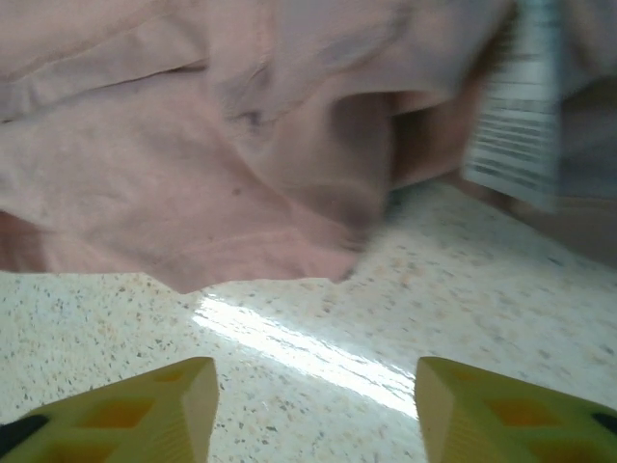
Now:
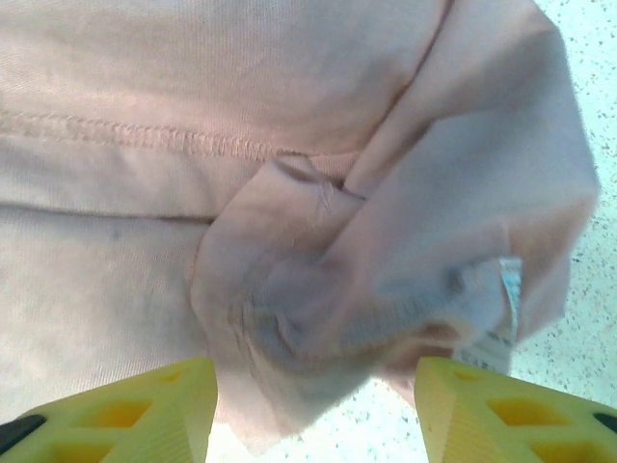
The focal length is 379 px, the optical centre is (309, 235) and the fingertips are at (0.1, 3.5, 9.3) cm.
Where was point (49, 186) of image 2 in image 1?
[101, 72]
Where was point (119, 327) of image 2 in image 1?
[165, 163]
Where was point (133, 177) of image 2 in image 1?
[145, 48]
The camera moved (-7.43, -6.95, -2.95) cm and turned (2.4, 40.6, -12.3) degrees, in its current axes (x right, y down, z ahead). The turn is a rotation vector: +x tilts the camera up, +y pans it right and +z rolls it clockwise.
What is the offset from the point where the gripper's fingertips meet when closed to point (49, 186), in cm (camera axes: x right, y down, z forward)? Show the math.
In image 1: (101, 72)
Lens distortion: small
Corrected for the turn = (101, 72) rotated by (-2.4, -40.6, 12.3) degrees = (-504, -239)
Parallax in x = -504 - 49 = -553 px
Pixels from centre = -504 - 309 = -813 px
Depth = (focal length * move right - pixels from centre * move ahead) / parallax = (379 * (-7.43) - (-813) * (-2.95)) / (-553) = (-2815.97 - 2398.35) / (-553) = -5214.32 / (-553) = 9.4 cm
Right of the camera = (x - centre x) * depth / focal length = (49 - 309) * 9.4 / 379 = -6.4 cm
Down from the camera = (y - centre y) * depth / focal length = (186 - 235) * 9.4 / 379 = -1.2 cm
From the fingertips = (right, down, depth) - fingertips = (-6.4, -1.2, 9.4) - (0.1, 3.5, 9.3) = (-6.5, -4.7, 0.1) cm
Between the fingers? no
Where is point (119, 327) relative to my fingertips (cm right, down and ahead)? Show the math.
In image 1: (165, 163)
Lens distortion: small
Corrected for the turn = (165, 163) rotated by (-2.4, -40.6, 12.3) degrees = (-323, 23)
Parallax in x = -323 - 119 = -442 px
Pixels from centre = -323 - 309 = -632 px
Depth = (focal length * move right - pixels from centre * move ahead) / parallax = (379 * (-7.43) - (-632) * (-2.95)) / (-442) = (-2815.97 - 1864.4) / (-442) = -4680.37 / (-442) = 10.6 cm
Right of the camera = (x - centre x) * depth / focal length = (119 - 309) * 10.6 / 379 = -5.3 cm
Down from the camera = (y - centre y) * depth / focal length = (327 - 235) * 10.6 / 379 = 2.6 cm
From the fingertips = (right, down, depth) - fingertips = (-5.3, 2.6, 10.6) - (0.1, 3.5, 9.3) = (-5.4, -0.9, 1.3) cm
Between the fingers? no
